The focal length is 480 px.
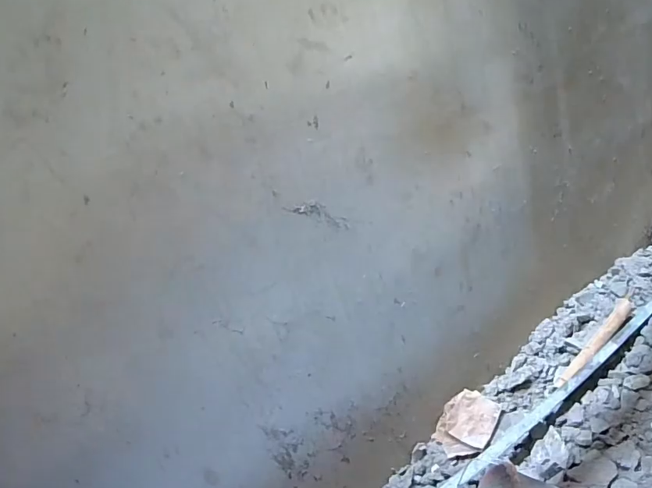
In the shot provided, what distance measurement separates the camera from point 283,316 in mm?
1010

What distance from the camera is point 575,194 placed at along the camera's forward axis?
1441 mm

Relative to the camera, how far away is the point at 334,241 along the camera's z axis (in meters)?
1.036

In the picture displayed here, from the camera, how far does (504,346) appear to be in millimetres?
1379

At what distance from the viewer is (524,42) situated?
119.0 cm

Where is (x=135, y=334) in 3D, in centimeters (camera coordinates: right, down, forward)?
(-38.0, 16.6, 86.7)

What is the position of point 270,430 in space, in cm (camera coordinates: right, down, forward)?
(-14.6, 40.8, 102.1)

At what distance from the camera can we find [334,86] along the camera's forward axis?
3.175ft

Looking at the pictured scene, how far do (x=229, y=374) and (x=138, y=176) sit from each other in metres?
0.431

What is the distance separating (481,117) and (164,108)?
2.609 ft

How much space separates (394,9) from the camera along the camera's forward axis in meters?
0.991

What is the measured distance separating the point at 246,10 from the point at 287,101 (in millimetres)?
205

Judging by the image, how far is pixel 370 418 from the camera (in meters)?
1.154

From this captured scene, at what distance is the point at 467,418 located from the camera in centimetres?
123.1

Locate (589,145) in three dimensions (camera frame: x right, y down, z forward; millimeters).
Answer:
(879, -343, 1429)

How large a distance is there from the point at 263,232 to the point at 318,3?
0.478m

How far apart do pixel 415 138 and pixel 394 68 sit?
0.567 ft
